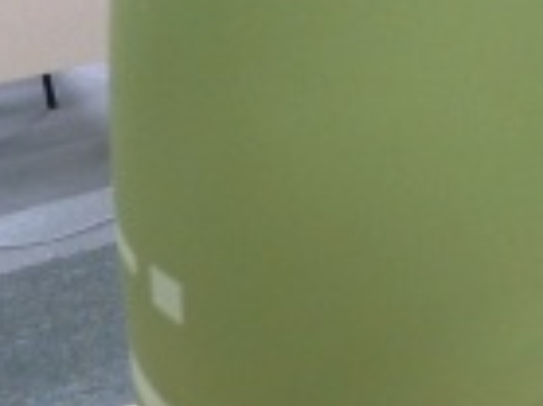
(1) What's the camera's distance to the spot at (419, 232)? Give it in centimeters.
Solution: ~8.6 centimeters
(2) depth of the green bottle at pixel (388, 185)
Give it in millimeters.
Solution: ~83 millimeters
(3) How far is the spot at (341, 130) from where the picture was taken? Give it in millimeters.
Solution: ~81 millimeters
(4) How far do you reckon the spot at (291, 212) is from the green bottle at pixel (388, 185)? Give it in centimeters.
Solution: ~1.0 centimeters
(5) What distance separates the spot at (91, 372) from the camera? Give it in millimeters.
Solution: ~1292 millimeters
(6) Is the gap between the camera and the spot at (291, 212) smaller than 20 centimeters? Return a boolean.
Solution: true
